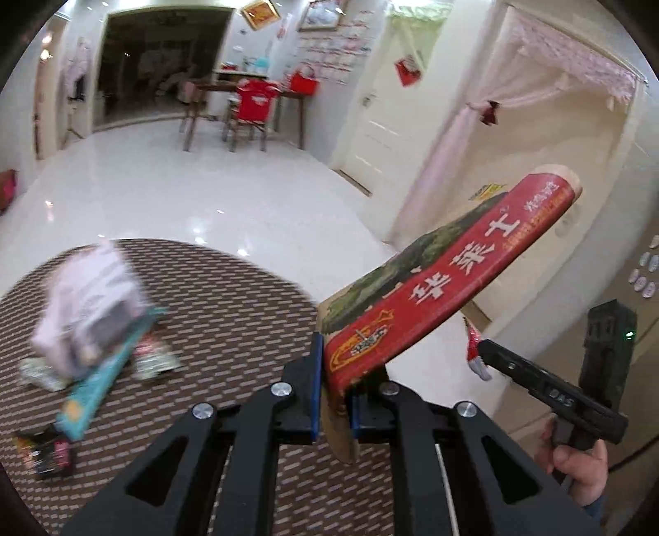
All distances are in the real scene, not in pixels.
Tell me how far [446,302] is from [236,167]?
2.431m

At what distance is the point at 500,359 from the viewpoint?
0.691ft

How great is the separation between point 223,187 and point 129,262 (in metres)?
1.809

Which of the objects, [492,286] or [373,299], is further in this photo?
[492,286]

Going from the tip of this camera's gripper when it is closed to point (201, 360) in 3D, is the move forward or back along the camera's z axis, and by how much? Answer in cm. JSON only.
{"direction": "forward", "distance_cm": 5.4}

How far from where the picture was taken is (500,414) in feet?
3.242

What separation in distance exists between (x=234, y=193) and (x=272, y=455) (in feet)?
6.449

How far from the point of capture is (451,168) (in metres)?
1.396

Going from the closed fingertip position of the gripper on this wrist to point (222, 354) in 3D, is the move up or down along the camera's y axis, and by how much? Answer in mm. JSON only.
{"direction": "down", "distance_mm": 31}

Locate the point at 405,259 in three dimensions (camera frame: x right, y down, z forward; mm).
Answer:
(35, -8, 116)

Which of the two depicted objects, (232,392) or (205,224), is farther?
(205,224)

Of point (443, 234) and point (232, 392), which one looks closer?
point (443, 234)

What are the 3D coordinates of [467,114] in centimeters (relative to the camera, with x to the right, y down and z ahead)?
(81.7, -97.1, 113.4)

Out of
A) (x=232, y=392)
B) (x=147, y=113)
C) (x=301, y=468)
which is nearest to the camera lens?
(x=301, y=468)

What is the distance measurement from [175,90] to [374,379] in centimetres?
585.8

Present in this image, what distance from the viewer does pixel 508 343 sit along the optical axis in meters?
1.353

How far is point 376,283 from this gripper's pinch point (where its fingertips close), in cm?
4.0

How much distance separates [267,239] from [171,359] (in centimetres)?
137.1

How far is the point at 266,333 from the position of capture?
225mm

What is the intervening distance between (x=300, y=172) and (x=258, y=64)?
265.0 centimetres

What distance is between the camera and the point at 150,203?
4.540ft

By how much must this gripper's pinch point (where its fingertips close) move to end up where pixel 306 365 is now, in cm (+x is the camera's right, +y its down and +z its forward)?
(-1.0, -0.1, -3.7)

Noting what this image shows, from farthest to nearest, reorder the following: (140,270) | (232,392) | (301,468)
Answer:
(140,270) → (232,392) → (301,468)

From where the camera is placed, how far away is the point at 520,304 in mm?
1279

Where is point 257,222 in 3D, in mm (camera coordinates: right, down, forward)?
(-482, -349, 1574)

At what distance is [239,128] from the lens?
276.7 cm

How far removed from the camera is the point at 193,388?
0.543 feet
